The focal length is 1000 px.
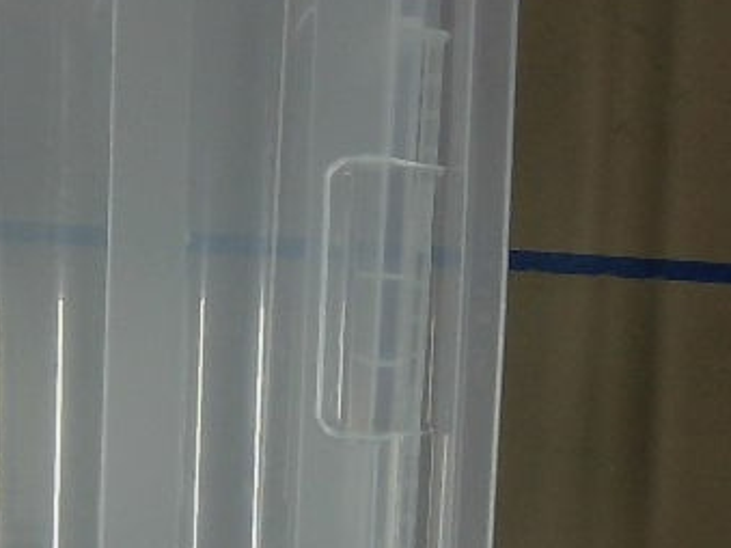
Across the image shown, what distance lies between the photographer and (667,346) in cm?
50.4

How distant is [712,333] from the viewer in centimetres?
50.5

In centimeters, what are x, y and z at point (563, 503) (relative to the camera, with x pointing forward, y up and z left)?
(50.1, -11.3, -9.7)

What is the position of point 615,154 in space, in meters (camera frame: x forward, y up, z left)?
(0.500, 0.057, -0.120)

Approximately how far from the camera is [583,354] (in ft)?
1.641

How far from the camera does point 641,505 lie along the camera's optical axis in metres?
0.504

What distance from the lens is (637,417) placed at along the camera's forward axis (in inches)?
19.81

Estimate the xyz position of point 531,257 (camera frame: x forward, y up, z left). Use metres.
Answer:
(0.497, 0.008, -0.080)

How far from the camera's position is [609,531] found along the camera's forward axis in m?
0.503

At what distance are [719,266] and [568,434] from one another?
0.358 ft

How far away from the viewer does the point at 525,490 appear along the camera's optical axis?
19.64 inches

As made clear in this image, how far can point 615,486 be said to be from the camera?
19.79 inches

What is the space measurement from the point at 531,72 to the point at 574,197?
6.4 centimetres

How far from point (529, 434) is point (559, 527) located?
0.049 metres

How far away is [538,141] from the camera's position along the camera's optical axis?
0.496 meters
